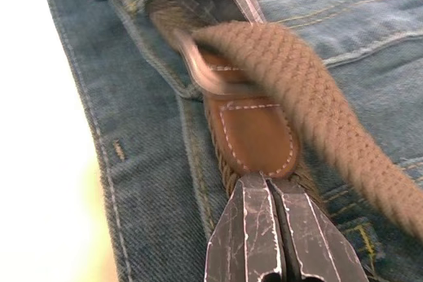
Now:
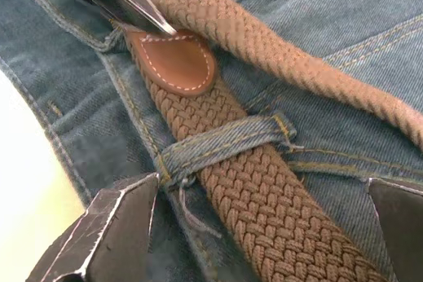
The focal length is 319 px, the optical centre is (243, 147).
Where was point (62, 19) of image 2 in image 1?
[151, 54]
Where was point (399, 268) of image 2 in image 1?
out of view
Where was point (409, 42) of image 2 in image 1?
out of view
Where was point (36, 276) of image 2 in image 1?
on the gripper
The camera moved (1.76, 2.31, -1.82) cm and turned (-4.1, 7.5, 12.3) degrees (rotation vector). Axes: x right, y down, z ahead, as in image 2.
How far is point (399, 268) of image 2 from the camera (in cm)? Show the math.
Same point in image 1: out of view, so can't triangulate
Estimated depth ≈ 8.7 cm
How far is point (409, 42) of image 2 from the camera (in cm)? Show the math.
Same point in image 1: out of view, so can't triangulate
Estimated depth ≈ 14.7 cm
